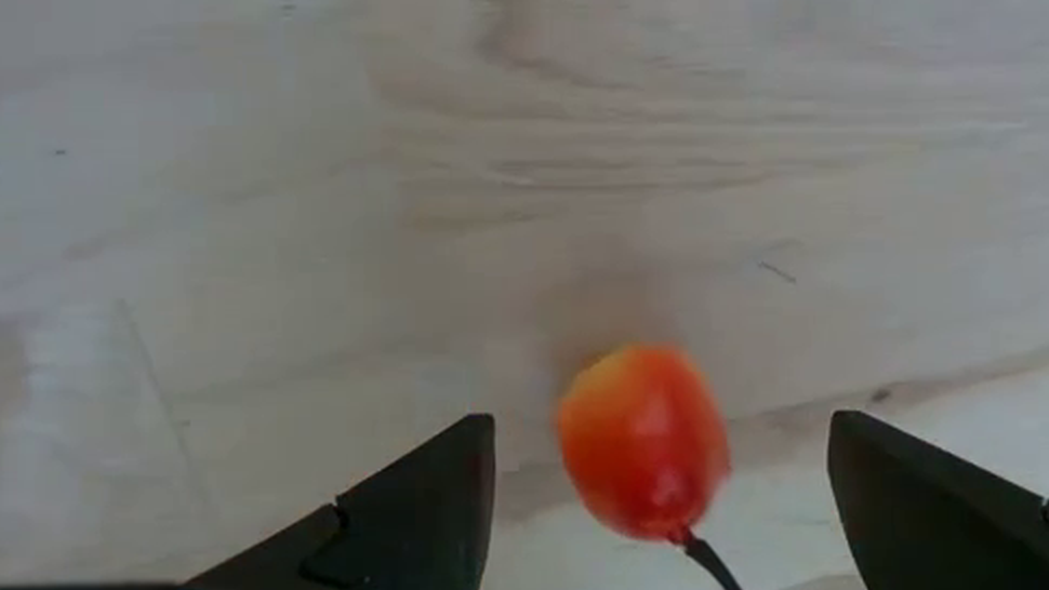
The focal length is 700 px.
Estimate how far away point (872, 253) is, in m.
0.130
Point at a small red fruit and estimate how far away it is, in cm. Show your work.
Pixel: (643, 437)
Edge pixels: (587, 506), (721, 481)
Size in the image = sqrt((721 - 587)^2 + (506 - 481)^2) = 136 px
Real size ≈ 2.1 cm
Depth = focal length * real size / size in the image = 700 * 2.1 / 136 = 10.8 cm
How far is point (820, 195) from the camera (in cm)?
12.3
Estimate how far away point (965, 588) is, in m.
0.073
